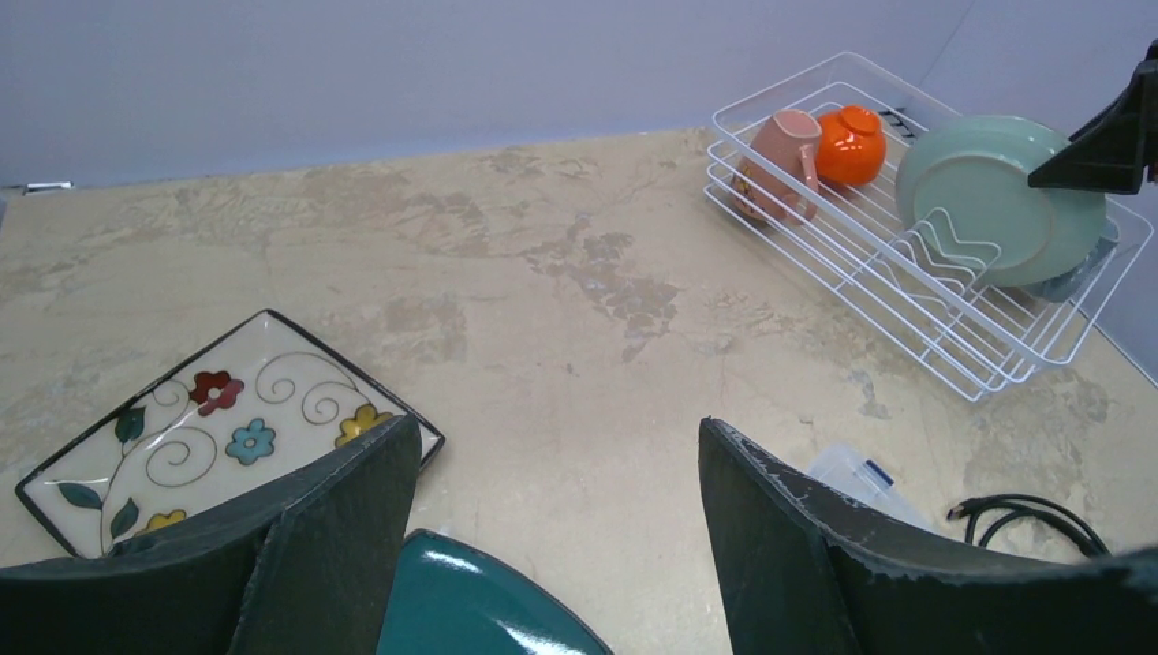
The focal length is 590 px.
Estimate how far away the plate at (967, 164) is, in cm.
56.4
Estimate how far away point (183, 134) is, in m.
0.61
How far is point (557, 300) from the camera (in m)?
0.60
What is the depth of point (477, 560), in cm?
41.8
